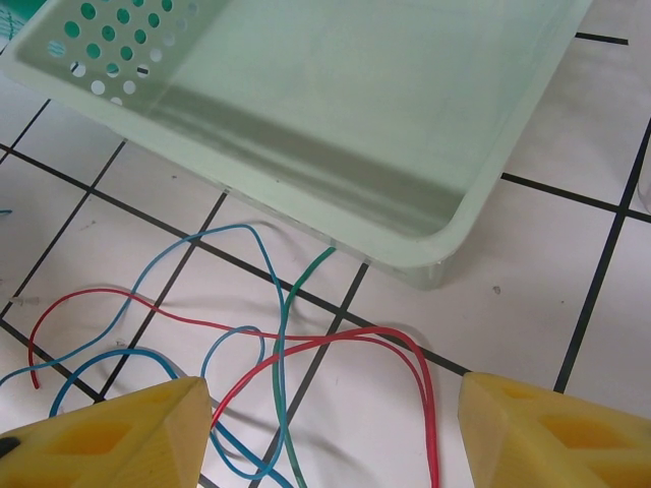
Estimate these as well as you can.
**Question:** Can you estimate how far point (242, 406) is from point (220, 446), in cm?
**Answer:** 2.1 centimetres.

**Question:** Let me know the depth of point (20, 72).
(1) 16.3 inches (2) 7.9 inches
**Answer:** (2) 7.9 inches

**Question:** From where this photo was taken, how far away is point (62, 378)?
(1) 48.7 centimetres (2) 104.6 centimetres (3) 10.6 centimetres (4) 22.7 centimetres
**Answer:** (4) 22.7 centimetres

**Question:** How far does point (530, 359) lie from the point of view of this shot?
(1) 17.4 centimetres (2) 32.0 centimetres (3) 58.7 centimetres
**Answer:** (1) 17.4 centimetres

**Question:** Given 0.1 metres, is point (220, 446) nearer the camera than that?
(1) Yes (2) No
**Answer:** (2) No

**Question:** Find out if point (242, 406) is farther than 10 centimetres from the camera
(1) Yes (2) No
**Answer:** (1) Yes

